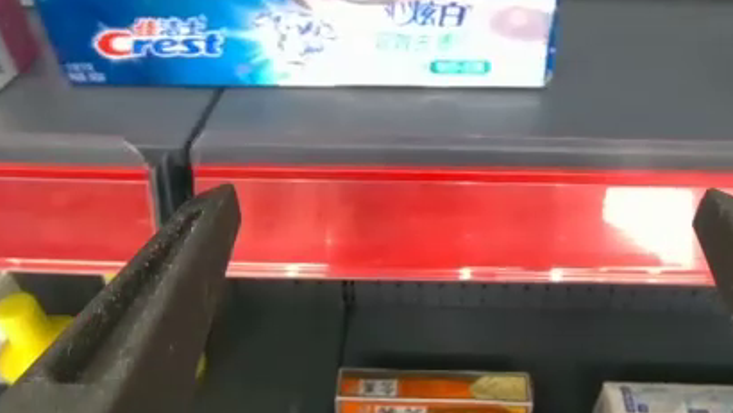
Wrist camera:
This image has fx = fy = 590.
- estimated depth of the blue box located at 295,22: 8 in
- the spot at pixel 531,129 range from camera: 8 in
- how much farther the spot at pixel 413,401 is than the spot at pixel 372,109: 12 in
- depth to the spot at pixel 263,349: 23 in
- the spot at pixel 603,97 camera range: 9 in
- farther one between the spot at pixel 179,15 and the spot at pixel 551,335: The spot at pixel 551,335
